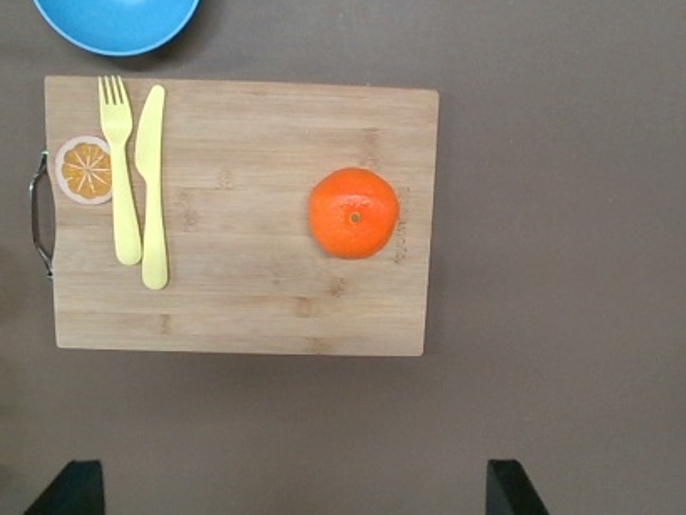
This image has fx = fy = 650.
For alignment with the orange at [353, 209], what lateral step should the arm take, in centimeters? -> 2.1 centimeters to the right.
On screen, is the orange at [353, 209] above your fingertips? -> Yes.
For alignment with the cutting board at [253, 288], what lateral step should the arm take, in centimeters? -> 6.5 centimeters to the left.
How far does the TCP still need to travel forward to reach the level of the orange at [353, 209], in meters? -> 0.343 meters.
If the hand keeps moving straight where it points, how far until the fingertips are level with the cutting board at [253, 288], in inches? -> 15.9 inches.
